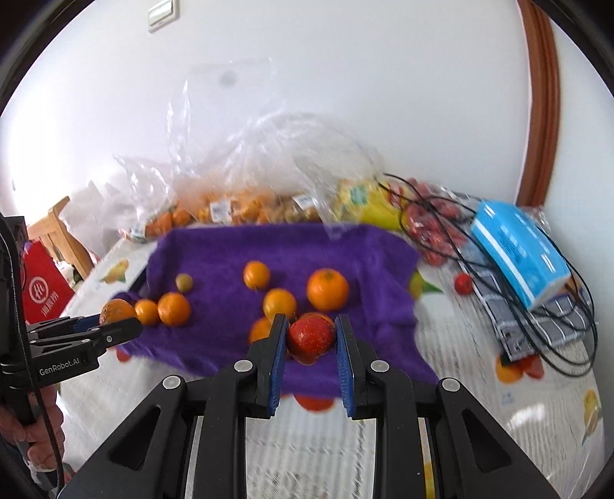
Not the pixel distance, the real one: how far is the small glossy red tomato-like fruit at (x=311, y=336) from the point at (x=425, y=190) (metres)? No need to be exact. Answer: 0.37
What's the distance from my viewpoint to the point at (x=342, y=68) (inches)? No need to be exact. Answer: 12
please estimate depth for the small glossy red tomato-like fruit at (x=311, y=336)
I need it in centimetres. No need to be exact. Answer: 11
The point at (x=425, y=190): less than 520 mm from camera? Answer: yes
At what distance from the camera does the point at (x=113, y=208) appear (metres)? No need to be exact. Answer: 0.35
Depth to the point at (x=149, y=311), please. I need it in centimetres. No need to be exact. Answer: 23
